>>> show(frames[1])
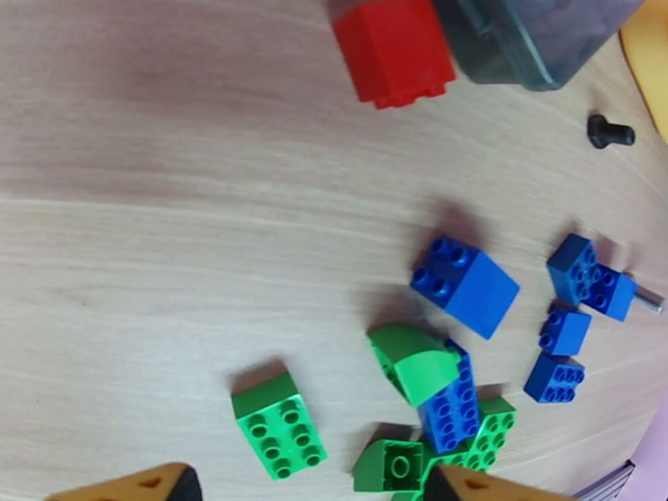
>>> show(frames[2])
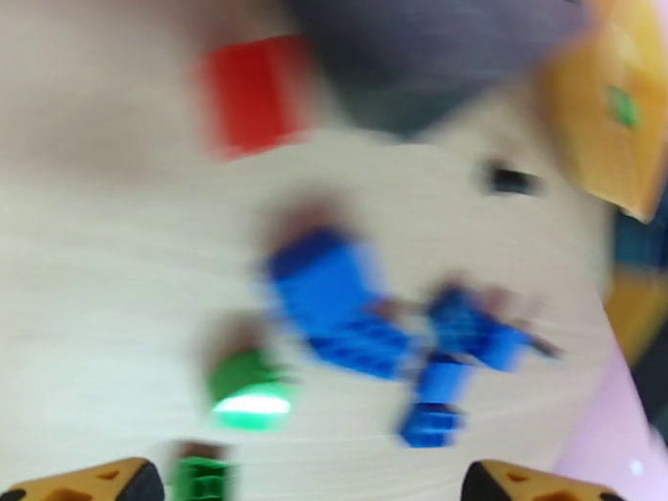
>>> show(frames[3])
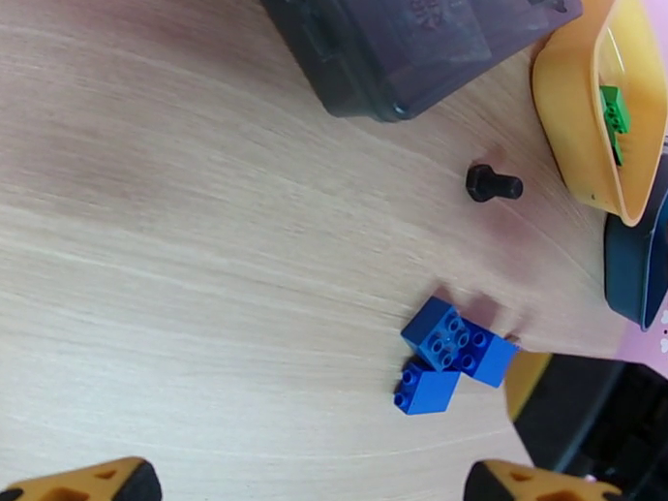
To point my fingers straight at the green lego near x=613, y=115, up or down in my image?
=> The gripper should go up.
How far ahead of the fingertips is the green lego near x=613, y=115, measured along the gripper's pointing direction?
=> The green lego near x=613, y=115 is 24.4 cm ahead.
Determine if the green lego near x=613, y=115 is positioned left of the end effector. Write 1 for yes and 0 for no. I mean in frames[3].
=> 0
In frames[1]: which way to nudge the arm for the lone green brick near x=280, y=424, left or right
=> That's left.
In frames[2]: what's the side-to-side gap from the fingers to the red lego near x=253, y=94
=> Should be 2.2 cm to the left.
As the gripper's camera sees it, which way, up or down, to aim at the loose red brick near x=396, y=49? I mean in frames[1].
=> It's up.
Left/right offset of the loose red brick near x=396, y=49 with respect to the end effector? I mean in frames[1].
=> 3.0 cm to the right, more or less.
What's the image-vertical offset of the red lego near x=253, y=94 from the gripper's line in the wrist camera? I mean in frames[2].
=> About 8.4 cm up.
